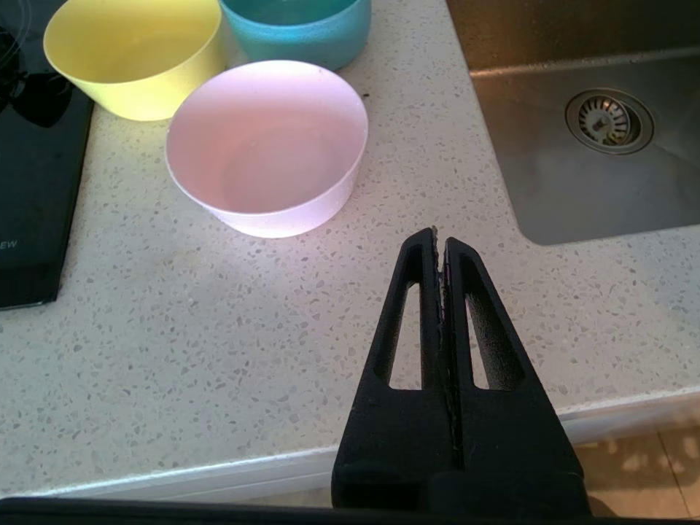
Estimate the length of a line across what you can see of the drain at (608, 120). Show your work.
Actual size ≈ 11.9 cm
Edge pixels: (566, 112), (653, 130)
Size in pixels = √((653 − 566)² + (130 − 112)²) = 89 px
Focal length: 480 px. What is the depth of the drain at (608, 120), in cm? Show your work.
Distance = focal length × actual size / size in pixels = 480 × 11.9 / 89 = 64.2 cm
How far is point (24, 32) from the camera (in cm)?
38.5
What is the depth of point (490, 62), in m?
0.675
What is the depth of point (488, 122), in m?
0.648
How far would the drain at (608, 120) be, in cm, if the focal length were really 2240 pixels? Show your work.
Distance = focal length × actual size / size in pixels = 2240 × 11.9 / 89 = 299.5 cm
